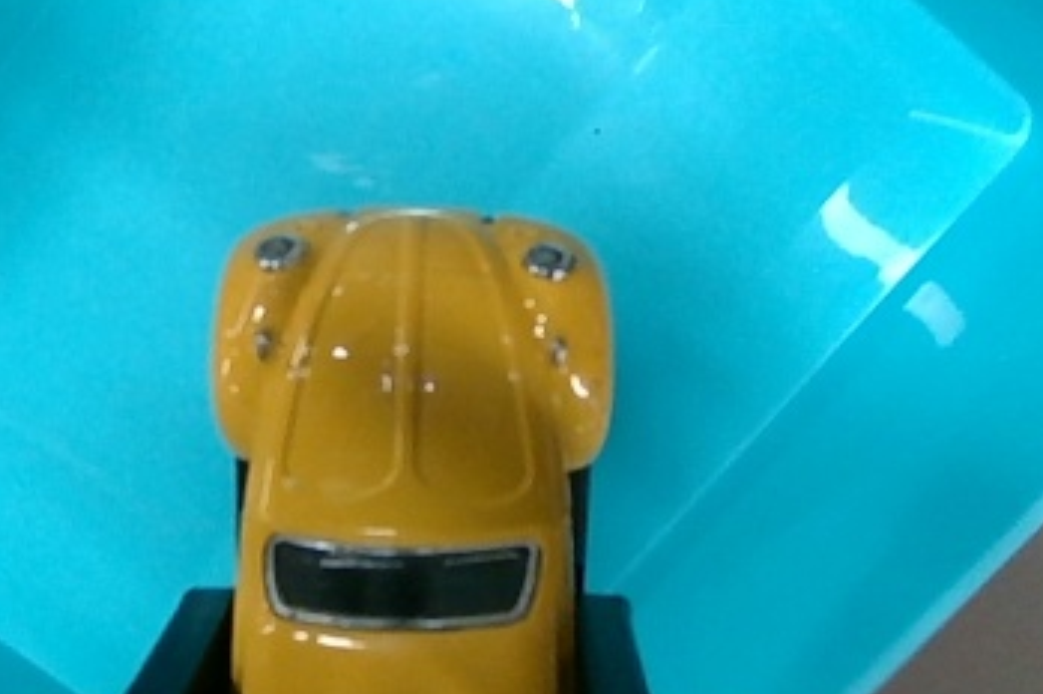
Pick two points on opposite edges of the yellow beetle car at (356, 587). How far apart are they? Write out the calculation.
Real size ≈ 3.9 cm
Edge pixels: (237, 587), (578, 587)
Apparent size = 578 - 237 = 341 px
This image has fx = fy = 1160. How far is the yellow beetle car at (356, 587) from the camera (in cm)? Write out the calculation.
Depth = focal length * real size / apparent size = 1160 * 3.9 / 341 = 13.3 cm
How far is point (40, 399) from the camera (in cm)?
32.3
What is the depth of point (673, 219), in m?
0.32
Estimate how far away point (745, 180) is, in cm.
31.3
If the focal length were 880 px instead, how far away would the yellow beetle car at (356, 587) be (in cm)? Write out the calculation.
Depth = focal length * real size / apparent size = 880 * 3.9 / 341 = 10.1 cm
